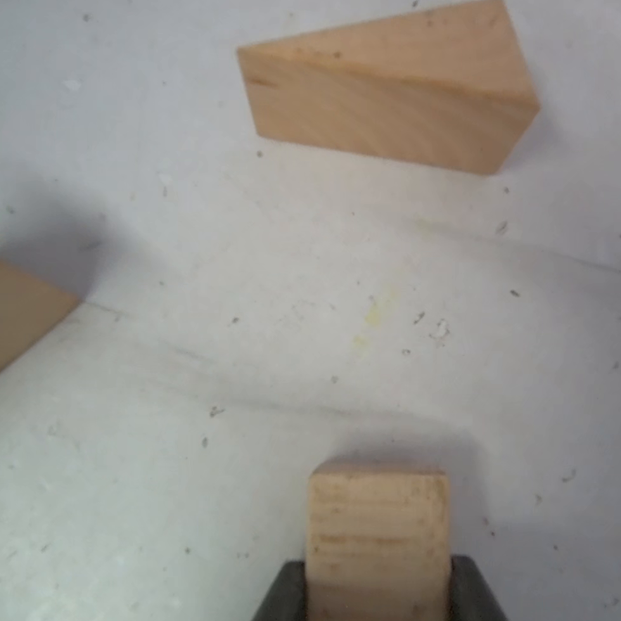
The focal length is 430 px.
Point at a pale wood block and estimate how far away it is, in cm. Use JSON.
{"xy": [416, 85], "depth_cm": 9.3}
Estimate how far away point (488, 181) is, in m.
0.12
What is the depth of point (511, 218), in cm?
12.0
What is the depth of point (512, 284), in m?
0.12
